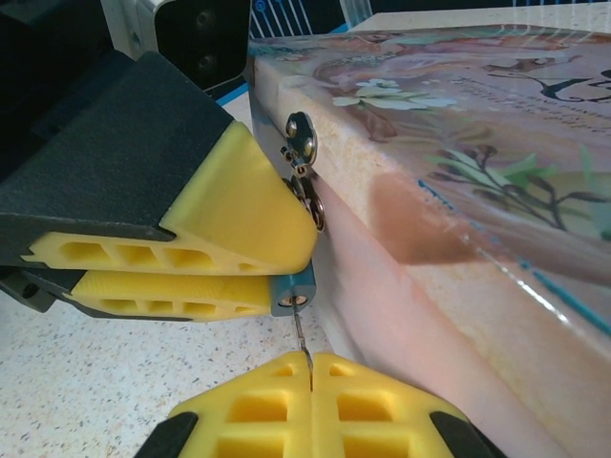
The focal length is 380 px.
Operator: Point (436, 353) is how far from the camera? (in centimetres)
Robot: 7.0 centimeters
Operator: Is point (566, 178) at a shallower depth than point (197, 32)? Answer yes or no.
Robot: Yes
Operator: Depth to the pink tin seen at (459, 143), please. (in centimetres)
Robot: 7.7 centimeters
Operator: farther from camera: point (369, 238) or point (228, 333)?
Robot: Point (228, 333)
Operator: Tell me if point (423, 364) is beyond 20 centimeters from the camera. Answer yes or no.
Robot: No
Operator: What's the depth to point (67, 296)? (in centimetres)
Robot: 11.1 centimeters
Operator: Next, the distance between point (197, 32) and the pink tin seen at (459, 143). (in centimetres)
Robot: 11.2 centimeters
